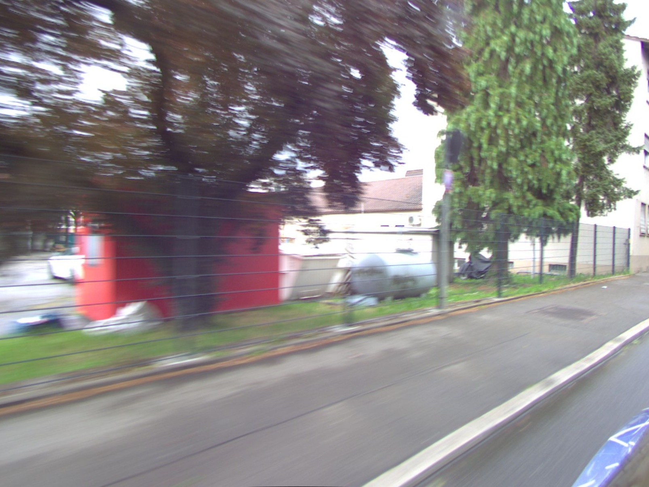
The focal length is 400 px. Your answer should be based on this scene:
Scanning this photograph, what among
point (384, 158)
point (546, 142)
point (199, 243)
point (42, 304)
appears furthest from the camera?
point (546, 142)

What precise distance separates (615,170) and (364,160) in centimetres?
1230

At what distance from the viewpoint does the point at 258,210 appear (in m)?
7.55

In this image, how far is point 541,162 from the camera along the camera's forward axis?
12.3 metres

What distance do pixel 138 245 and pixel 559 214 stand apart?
11.6 metres

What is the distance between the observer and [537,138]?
12.3m

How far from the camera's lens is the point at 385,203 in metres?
28.6

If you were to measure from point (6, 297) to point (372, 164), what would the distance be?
10.2m

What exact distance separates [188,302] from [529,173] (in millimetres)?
10464

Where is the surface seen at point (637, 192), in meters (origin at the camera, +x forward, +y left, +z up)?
(15.91, -11.72, 1.87)

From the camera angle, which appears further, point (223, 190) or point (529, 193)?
point (529, 193)

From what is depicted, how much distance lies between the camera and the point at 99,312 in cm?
758

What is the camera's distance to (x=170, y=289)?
20.4ft

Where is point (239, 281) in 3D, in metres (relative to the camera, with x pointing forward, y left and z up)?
(9.01, 1.92, -0.82)

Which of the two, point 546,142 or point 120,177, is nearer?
point 120,177

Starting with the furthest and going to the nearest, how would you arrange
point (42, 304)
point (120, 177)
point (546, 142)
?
point (546, 142), point (42, 304), point (120, 177)

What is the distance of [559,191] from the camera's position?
13295 mm

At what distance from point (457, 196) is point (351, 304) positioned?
5.40 metres

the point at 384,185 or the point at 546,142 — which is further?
the point at 384,185

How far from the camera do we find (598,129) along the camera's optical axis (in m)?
16.0

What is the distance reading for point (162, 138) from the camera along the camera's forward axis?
5214mm

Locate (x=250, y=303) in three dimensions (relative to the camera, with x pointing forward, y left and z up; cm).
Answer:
(923, 172, -133)

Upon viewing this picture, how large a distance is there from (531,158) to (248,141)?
10.2 m
